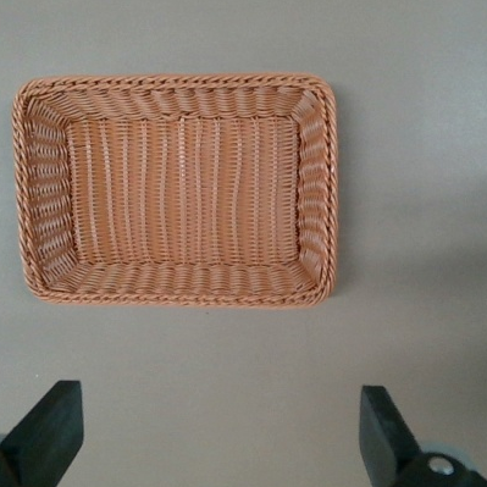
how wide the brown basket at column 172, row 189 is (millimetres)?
I'd say 242 millimetres.
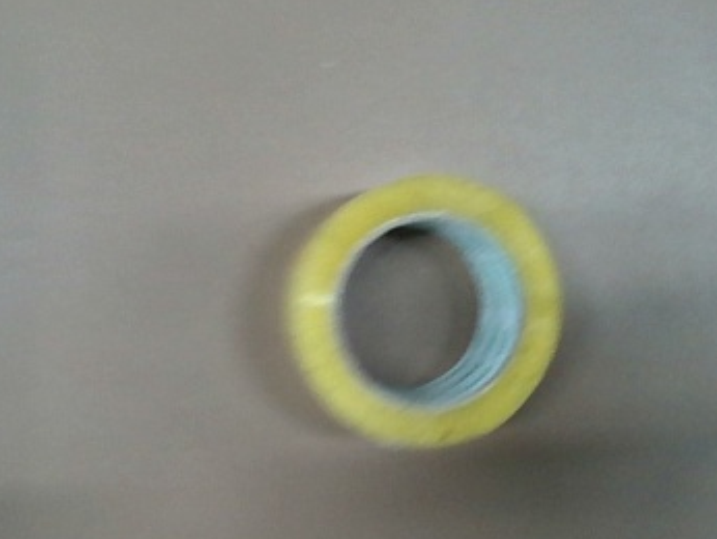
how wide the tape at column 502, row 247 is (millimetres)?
I'd say 119 millimetres.
